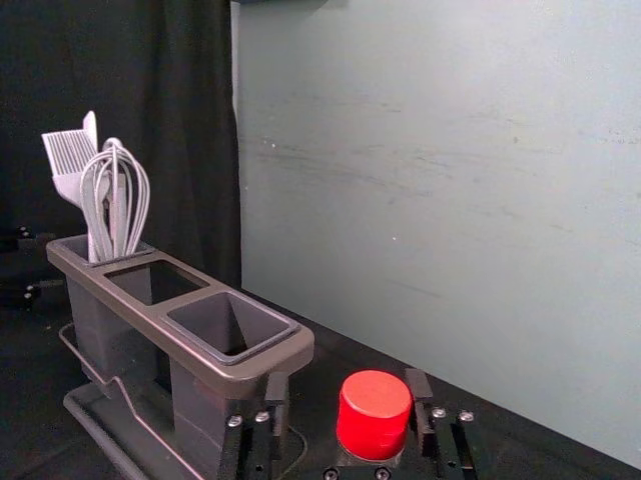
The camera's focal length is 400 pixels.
When the surface at <231, 118> and the surface at <610, 181> are compared by distance to the camera, the closer is the surface at <610, 181>.
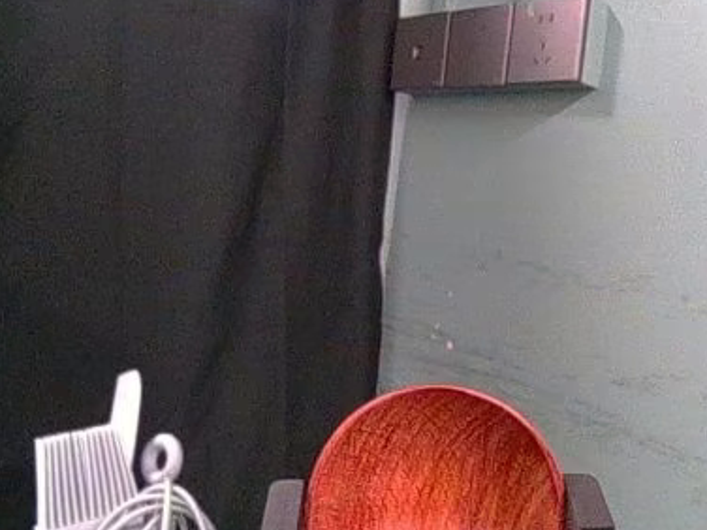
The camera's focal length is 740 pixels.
When the surface at <659, 523> and the surface at <239, 55> are compared by distance to the camera, the closer is the surface at <659, 523>.
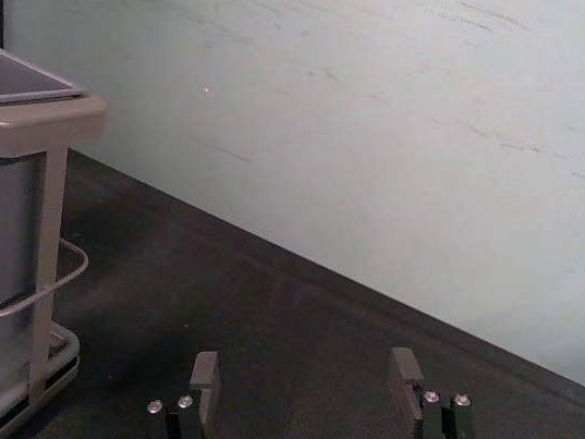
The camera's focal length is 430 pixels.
When the surface at <158, 295> and the surface at <576, 127> are compared by distance to the camera, the closer is the surface at <158, 295>.
